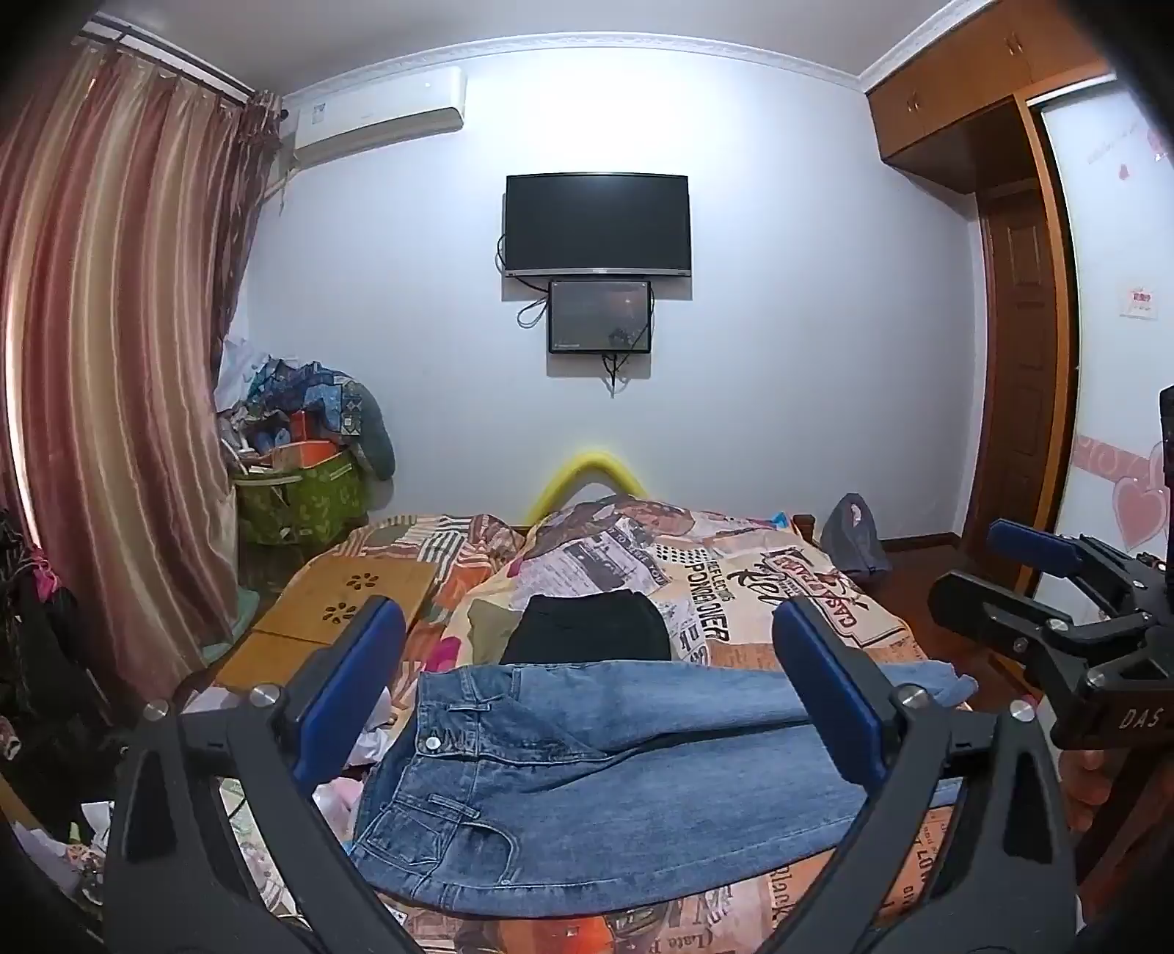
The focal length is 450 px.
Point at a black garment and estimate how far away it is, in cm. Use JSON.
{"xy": [617, 624], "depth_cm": 66.3}
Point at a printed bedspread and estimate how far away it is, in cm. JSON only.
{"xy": [715, 574], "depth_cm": 87.4}
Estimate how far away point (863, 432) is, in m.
1.830
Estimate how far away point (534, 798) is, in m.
0.358
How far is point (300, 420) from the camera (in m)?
1.487
